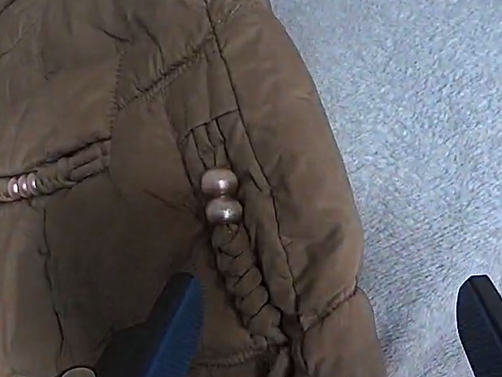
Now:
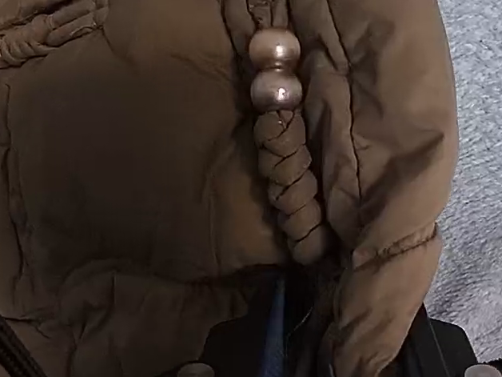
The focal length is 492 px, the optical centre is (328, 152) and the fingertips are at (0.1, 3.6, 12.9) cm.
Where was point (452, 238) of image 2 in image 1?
[377, 305]
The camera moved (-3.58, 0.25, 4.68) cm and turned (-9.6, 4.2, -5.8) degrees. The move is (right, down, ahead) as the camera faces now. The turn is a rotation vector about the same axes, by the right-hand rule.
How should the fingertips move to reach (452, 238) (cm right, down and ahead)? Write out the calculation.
In image 1: (377, 305)
Lens distortion: small
Corrected for the turn = (377, 305) rotated by (9.6, -4.2, 5.8) degrees = (329, 220)
Shift in x = 329 - 452 = -123 px
Pixels from centre = 329 - 328 = 1 px
Depth = (focal length * move right - pixels from centre * move ahead) / shift = (492 * (-3.58) - 1 * 4.68) / (-123) = (-1761.36 - 4.68) / (-123) = -1766.04 / (-123) = 14.4 cm
Right of the camera = (x - centre x) * depth / focal length = (452 - 328) * 14.4 / 492 = 3.6 cm
Down from the camera = (y - centre y) * depth / focal length = (238 - 152) * 14.4 / 492 = 2.5 cm
Offset = (right, down, depth) - fingertips = (3.6, 2.5, 14.4) - (0.1, 3.6, 12.9) = (3.5, -1.1, 1.5) cm
Between the fingers? no
